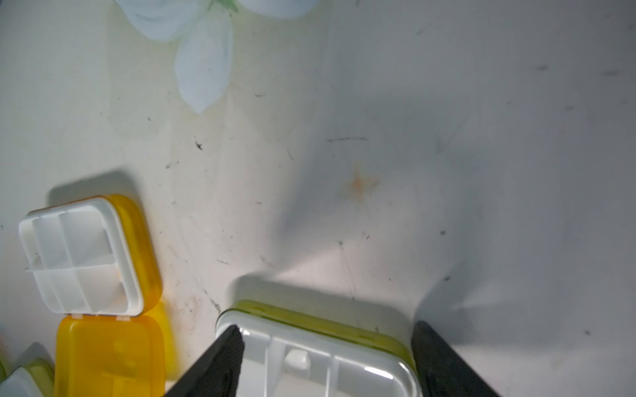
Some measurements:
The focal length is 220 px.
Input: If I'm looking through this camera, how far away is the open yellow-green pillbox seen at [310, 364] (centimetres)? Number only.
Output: 10.7
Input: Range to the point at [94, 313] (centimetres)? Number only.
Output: 13.7
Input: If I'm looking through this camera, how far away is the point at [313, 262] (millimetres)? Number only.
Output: 107
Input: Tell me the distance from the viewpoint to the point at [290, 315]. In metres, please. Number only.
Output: 0.113
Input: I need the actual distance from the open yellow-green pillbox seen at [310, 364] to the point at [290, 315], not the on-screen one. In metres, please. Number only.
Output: 0.022
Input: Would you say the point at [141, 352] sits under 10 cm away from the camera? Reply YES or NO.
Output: NO
